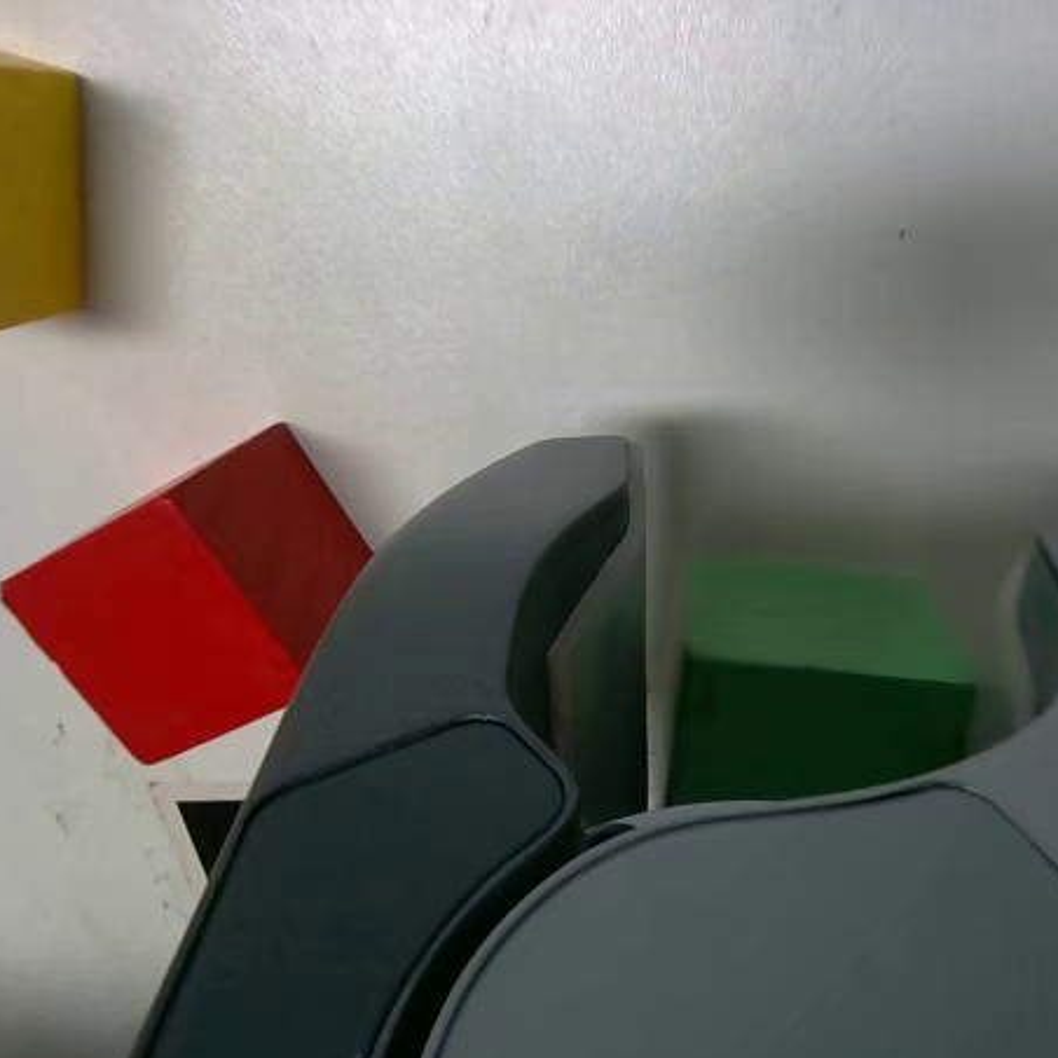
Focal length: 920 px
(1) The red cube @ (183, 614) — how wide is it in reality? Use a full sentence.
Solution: The real width of the red cube @ (183, 614) is roughly 57 millimetres.
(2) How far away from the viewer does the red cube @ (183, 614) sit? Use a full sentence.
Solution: From where the picture was taken, the red cube @ (183, 614) is about 153 millimetres away.
